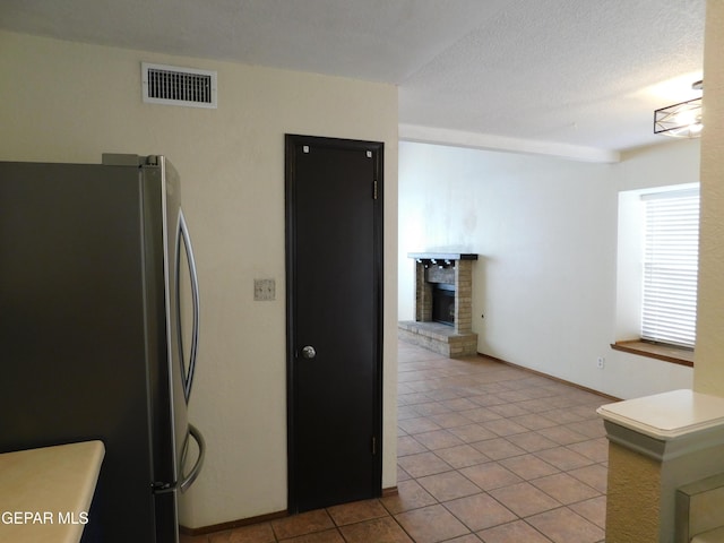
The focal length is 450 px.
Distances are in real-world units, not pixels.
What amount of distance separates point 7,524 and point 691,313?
5.05 m

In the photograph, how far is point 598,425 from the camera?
3.97m

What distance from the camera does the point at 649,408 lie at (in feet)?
3.63

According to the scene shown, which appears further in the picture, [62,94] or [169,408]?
[62,94]

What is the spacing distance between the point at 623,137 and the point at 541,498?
10.3ft

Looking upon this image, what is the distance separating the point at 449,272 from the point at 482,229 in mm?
929

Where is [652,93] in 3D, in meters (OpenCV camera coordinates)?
(1.85, -1.13, 2.85)

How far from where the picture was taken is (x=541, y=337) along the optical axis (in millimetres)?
5512

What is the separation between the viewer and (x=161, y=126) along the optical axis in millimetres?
2189

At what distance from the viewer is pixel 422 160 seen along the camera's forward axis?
7.66m

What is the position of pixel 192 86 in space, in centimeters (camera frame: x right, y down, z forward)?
(-84, -92, 223)

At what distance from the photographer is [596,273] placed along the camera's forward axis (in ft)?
15.9

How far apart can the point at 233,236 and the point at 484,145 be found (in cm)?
261

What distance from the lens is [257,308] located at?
2414 mm

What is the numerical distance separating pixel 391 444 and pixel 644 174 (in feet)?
12.0

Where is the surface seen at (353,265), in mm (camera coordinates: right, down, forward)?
(-49, -36, 2592)

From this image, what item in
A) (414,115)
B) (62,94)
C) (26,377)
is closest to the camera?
(26,377)

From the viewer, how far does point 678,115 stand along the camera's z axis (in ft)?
8.43

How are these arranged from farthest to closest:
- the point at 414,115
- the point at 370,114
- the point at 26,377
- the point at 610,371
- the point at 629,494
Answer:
1. the point at 610,371
2. the point at 414,115
3. the point at 370,114
4. the point at 26,377
5. the point at 629,494

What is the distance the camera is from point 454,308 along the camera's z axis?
7.08m

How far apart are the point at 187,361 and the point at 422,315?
5.71 meters

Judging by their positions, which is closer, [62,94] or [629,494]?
[629,494]

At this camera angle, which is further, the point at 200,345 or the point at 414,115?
the point at 414,115
